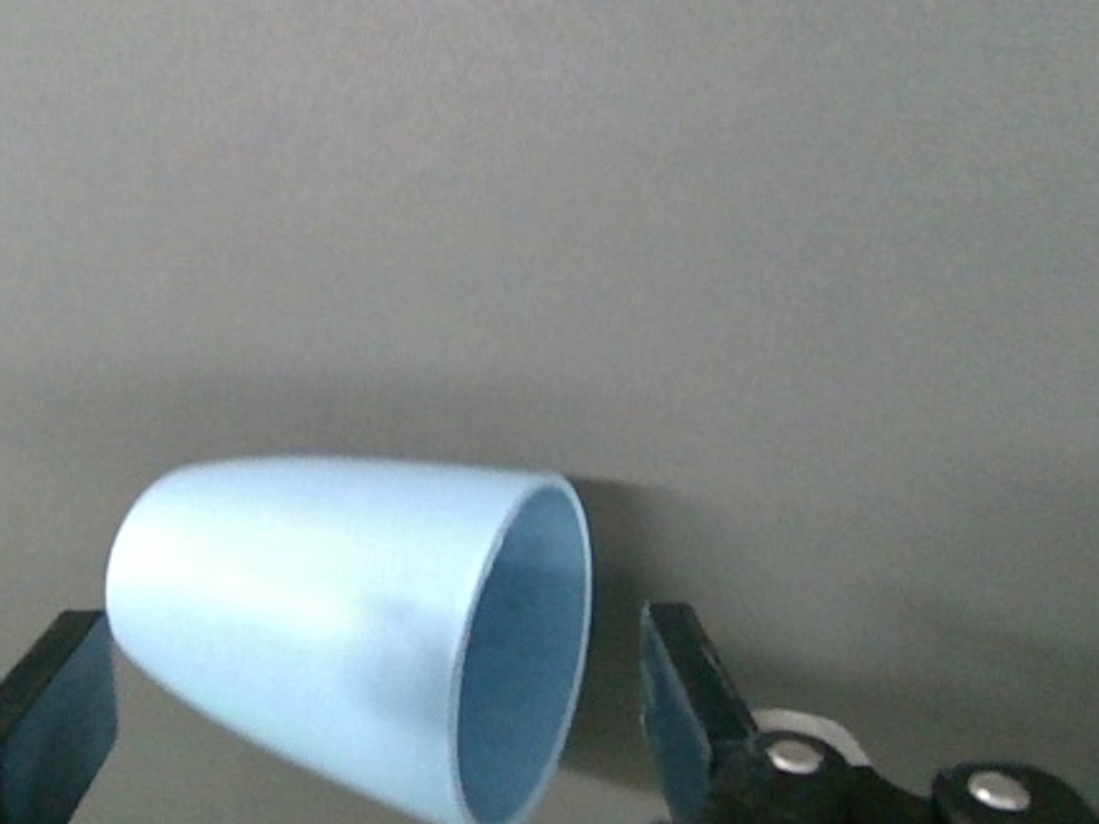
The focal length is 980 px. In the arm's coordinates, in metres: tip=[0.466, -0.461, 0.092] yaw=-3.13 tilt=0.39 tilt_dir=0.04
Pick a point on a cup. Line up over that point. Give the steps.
Cup: at (380, 618)
Going straight down, the gripper lands at: (447, 610)
Offset right in the picture ≈ -0.015 m
Offset up in the picture ≈ -0.004 m
Picture right, in the arm's axes = (cos(yaw), sin(yaw)) = (cos(-3.13), sin(-3.13)) = (-1.000, -0.012)
Picture up, in the arm's axes = (-sin(yaw), cos(yaw)) = (0.012, -1.000)
Move = offset right · picture right + offset up · picture up = -0.015 · (-1.000, -0.012) + (-0.004) · (0.012, -1.000) = (0.015, 0.004) m
Goal = tip + move = (0.466, -0.461) + (0.015, 0.004) = (0.481, -0.457) m
Length of the move = √(0.015² + 0.004²) = 0.016 m
Lined up to begin with (within 0.02 m)? 0.016 < 0.02, so yes
